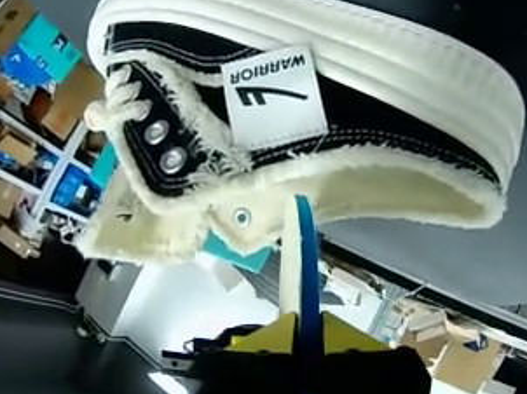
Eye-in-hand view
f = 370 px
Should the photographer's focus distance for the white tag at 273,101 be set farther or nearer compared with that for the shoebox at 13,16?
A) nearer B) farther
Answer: A)
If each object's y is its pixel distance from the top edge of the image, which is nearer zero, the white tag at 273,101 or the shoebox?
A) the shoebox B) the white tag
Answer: A)
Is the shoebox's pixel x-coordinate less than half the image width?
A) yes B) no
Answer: A)
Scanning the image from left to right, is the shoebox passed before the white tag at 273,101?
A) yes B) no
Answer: A)
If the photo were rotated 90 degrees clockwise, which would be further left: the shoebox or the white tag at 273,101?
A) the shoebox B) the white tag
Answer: B)
